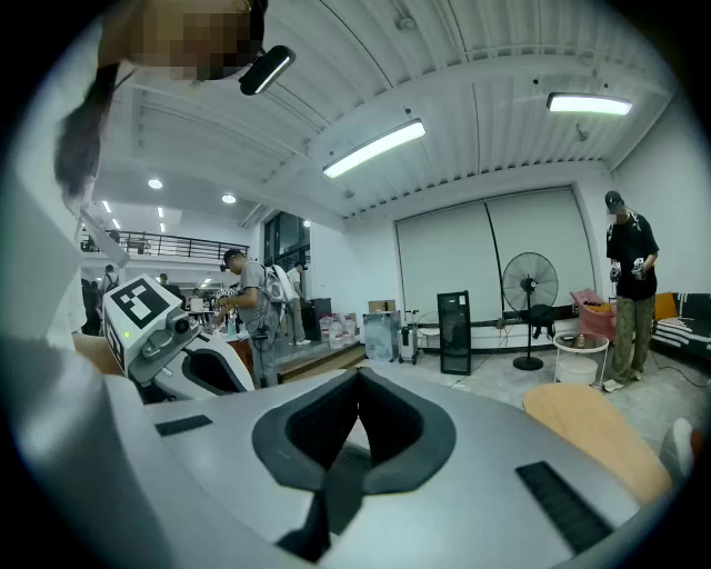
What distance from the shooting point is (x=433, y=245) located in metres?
3.008

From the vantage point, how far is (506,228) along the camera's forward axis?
7.436ft

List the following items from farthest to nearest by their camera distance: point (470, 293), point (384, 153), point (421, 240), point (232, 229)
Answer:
point (232, 229) > point (421, 240) > point (470, 293) > point (384, 153)

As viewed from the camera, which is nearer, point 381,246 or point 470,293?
point 470,293

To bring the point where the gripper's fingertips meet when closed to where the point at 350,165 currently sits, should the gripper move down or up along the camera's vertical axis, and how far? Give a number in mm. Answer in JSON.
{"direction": "up", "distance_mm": 1444}

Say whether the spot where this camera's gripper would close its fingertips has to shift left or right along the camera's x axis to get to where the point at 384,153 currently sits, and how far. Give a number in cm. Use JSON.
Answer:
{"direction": "right", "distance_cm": 37.1}

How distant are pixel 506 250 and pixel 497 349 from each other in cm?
166.5

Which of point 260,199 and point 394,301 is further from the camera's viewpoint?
point 394,301

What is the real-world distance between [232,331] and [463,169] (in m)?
4.169

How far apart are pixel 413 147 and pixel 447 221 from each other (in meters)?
1.537

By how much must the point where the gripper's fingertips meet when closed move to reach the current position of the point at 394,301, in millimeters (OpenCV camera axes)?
(707, 236, 3076)

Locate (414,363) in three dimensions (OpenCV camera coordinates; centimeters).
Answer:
(87.1, 119.9, 239.1)

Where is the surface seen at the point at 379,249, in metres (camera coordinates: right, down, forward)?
(0.428, -0.776, 3.402)

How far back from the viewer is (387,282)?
3.299 meters

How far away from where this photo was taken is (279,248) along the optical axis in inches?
240.44

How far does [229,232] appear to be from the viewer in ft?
19.702

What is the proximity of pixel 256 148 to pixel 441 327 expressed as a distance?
129.33 inches

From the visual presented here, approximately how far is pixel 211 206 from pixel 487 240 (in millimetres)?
8900

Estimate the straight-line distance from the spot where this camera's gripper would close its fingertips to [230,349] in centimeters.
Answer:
16.5

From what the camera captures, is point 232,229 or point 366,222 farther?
point 232,229

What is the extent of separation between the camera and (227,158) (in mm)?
1517

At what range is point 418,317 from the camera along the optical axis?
3144 millimetres

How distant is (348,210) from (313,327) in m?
2.603

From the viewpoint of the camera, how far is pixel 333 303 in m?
4.029

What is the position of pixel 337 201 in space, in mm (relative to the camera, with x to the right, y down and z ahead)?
(-428, -1685, 3078)

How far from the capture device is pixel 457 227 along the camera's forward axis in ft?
9.028

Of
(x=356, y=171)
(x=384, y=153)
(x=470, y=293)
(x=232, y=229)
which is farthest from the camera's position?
(x=232, y=229)
